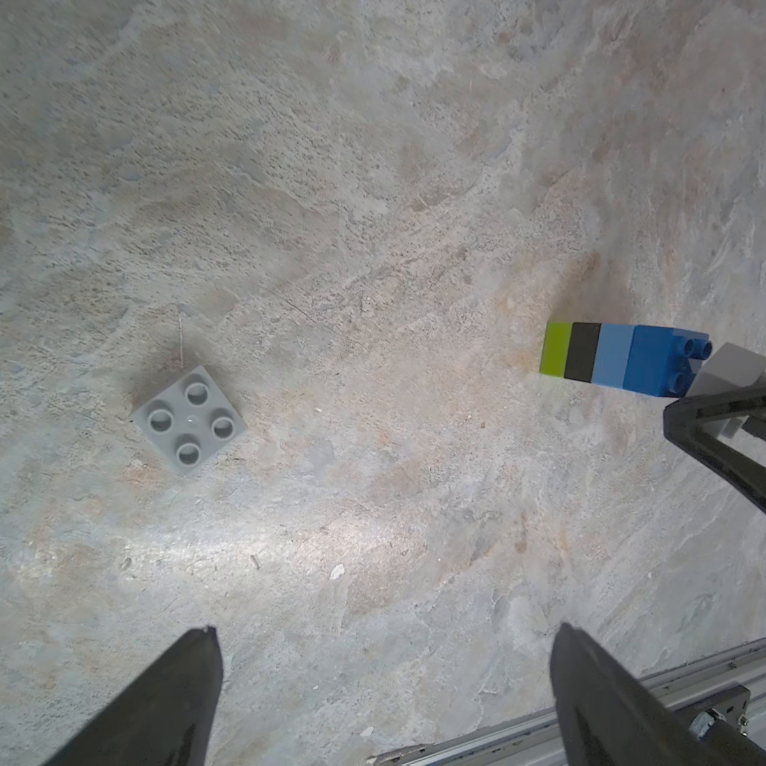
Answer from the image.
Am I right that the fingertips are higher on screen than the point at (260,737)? yes
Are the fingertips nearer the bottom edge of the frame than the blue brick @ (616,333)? yes
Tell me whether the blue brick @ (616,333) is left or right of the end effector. right
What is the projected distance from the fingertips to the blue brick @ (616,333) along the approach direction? approx. 160 millimetres
